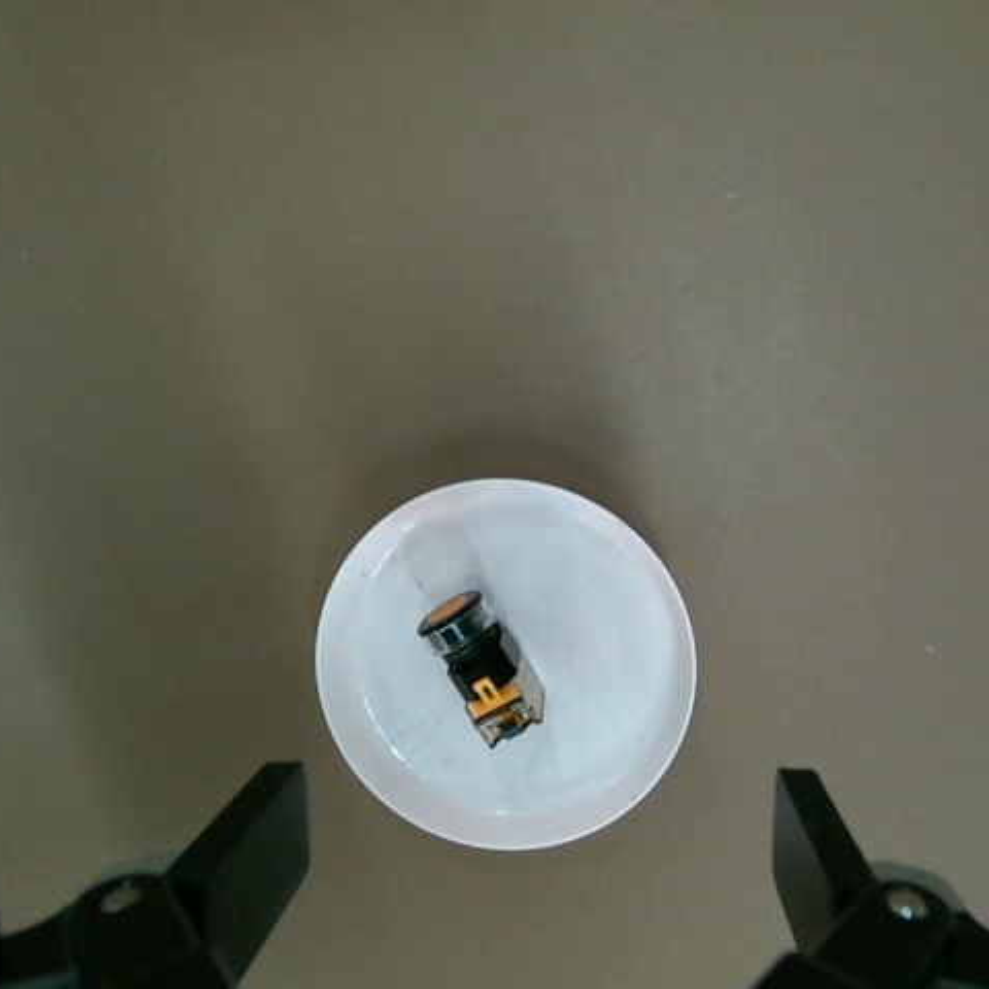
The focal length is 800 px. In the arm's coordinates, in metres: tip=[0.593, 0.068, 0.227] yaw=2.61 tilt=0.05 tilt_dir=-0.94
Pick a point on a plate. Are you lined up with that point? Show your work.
Plate: at (592, 608)
Going straight down, the gripper lands at: (596, 575)
Gap right in the image ~ -0.003 m
Gap up in the image ~ -0.017 m
Image right, in the arm's axes = (cos(yaw), sin(yaw)) = (cos(2.61), sin(2.61)) = (-0.862, 0.507)
Image up, in the arm's axes = (-sin(yaw), cos(yaw)) = (-0.507, -0.862)
Move = gap right * image right + gap up * image up = -0.003 * (-0.862, 0.507) + (-0.017) * (-0.507, -0.862) = (0.011, 0.013) m
Target = tip + move = (0.593, 0.068) + (0.011, 0.013) = (0.604, 0.081) m
Distance to move = sqrt(0.011**2 + 0.013**2) = 0.017 m
Lined up (within 0.02 m)? 0.017 < 0.02, so yes
